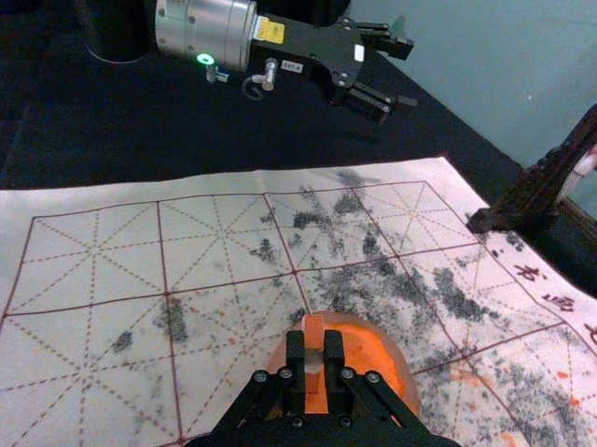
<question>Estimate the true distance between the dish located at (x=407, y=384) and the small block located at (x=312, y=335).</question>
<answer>11.1 cm.</answer>
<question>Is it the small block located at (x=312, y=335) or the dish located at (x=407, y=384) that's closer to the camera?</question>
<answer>The small block.</answer>
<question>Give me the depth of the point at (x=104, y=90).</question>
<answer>46.4 cm.</answer>
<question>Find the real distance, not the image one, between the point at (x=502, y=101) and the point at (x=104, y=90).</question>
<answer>53.2 cm.</answer>
